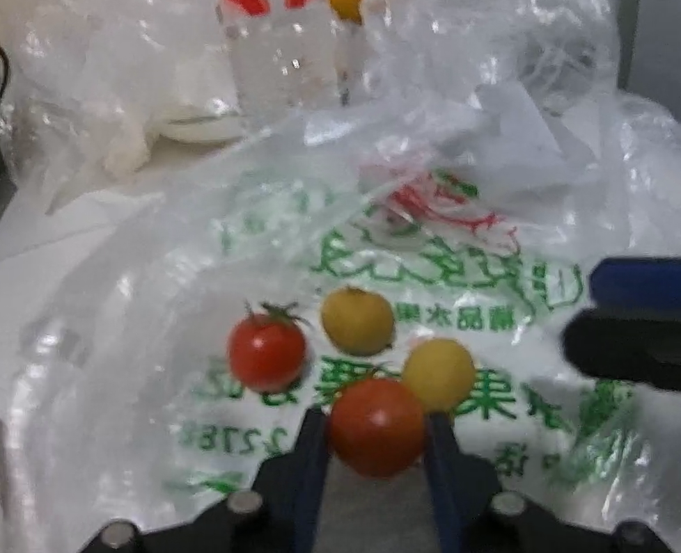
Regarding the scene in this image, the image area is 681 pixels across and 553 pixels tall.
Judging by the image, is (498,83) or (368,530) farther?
(498,83)

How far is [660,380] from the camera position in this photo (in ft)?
0.235

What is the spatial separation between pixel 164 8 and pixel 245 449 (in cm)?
24.4

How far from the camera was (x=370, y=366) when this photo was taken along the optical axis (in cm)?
15.5

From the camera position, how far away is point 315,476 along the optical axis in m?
0.093

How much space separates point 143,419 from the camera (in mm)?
121

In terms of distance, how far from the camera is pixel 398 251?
0.180 metres

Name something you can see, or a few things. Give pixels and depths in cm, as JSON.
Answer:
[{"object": "flat plastic bag", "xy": [447, 300], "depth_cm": 17.1}, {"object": "yellow fruits", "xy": [358, 319], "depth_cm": 14.9}]

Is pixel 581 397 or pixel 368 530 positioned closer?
pixel 368 530

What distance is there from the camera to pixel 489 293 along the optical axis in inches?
6.63

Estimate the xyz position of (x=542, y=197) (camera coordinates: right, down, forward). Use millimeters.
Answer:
(98, -41, 190)

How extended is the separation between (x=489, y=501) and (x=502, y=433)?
61 millimetres

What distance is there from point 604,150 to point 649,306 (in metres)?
0.106

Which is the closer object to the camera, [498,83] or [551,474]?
[551,474]

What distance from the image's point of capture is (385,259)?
180mm

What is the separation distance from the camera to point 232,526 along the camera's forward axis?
0.221ft

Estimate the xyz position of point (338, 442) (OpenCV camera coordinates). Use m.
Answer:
(-0.001, 0.044, 0.108)

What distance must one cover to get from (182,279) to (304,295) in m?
0.049
